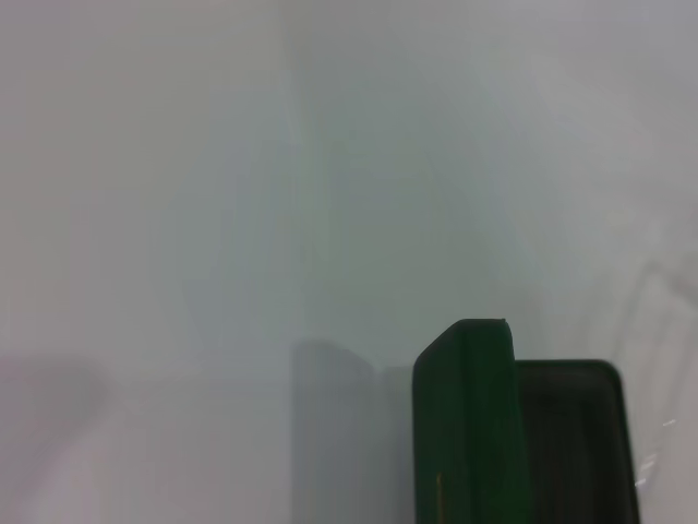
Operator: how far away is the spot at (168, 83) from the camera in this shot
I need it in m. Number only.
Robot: 0.413
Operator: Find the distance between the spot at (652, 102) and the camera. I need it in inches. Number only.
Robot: 19.4
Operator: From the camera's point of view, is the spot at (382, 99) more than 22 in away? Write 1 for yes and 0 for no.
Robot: 0
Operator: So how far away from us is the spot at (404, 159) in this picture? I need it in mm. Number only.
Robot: 429
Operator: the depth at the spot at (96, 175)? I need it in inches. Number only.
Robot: 15.2
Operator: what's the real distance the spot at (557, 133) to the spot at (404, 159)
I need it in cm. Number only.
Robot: 12.0
